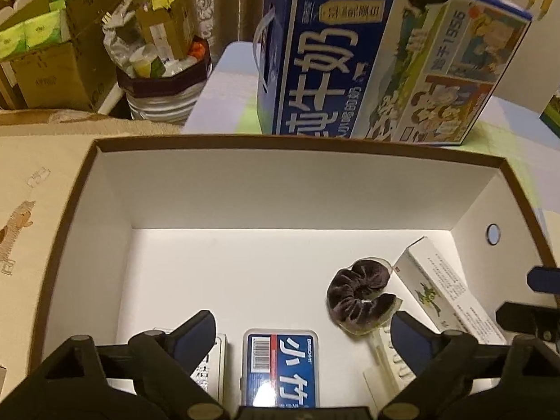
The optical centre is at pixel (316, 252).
Can you work out the 3D position of the blue-and-white tissue pack relative to the camera? Please use x right, y down, z forward and give the numbers in centimetres.
(-1.7, 9.4, 22.3)
where is the dark velvet scrunchie relative to the camera? answer as x, y, z in centimetres, using x right, y down, z forward.
(4.5, 5.0, 26.6)
